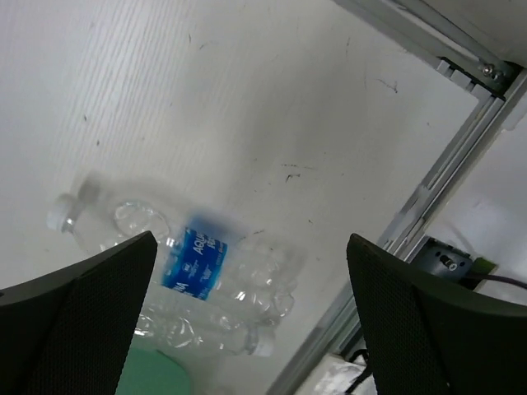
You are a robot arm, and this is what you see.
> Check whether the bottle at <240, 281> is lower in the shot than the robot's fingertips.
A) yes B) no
A
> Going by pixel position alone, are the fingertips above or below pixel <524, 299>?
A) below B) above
B
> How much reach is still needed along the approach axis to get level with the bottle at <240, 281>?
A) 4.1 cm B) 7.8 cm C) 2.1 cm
B
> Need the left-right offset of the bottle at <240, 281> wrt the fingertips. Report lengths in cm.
left 2.0 cm
